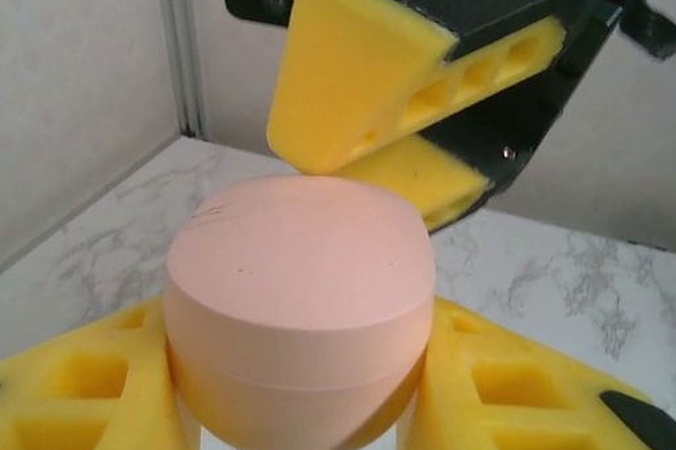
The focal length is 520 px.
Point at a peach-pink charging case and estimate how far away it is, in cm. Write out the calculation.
Position in the image: (300, 292)
Edges: (166, 311), (430, 325)
Apparent size = √((430 - 166)² + (325 - 311)²) = 264 px
Physical size ≈ 3.6 cm
Depth = focal length × physical size / apparent size = 520 × 3.6 / 264 = 7.1 cm
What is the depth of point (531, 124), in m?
0.158
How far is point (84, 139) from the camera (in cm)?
69.3
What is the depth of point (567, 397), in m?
0.061
